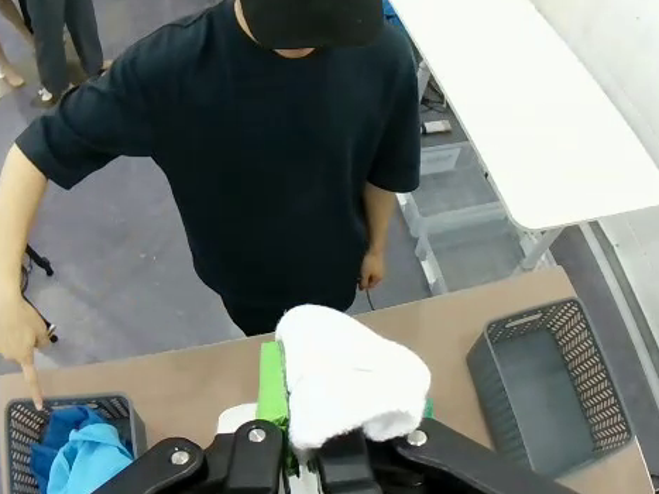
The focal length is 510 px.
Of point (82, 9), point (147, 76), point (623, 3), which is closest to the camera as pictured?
point (147, 76)

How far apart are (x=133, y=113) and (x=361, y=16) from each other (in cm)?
35.3

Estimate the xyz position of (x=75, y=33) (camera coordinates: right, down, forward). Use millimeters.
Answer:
(-1260, -1055, 2160)

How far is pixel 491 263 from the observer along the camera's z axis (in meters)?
2.104

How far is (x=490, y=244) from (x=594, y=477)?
141.5 cm

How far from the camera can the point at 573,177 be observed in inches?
48.24

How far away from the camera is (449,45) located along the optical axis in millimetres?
1459

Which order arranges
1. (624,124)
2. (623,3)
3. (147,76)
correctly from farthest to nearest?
(623,3), (624,124), (147,76)

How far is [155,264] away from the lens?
1950 mm

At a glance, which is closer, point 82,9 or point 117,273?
point 117,273

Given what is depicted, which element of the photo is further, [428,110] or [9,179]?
[428,110]

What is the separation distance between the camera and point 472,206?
6.889 feet

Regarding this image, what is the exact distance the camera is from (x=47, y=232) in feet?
6.454

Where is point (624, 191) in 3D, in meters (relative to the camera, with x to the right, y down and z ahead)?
(0.803, -0.142, 1.223)

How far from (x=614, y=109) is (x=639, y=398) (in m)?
1.233

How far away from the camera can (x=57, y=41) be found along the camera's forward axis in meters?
2.018

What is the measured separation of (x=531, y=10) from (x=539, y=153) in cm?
78.5

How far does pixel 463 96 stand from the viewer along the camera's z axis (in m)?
1.336

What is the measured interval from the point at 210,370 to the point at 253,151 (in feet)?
1.355

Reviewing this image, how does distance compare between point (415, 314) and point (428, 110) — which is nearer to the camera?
point (415, 314)

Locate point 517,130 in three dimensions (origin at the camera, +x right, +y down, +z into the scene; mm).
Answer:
(508, -309, 1289)

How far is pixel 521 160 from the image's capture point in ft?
4.030

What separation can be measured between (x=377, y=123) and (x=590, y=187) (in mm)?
767
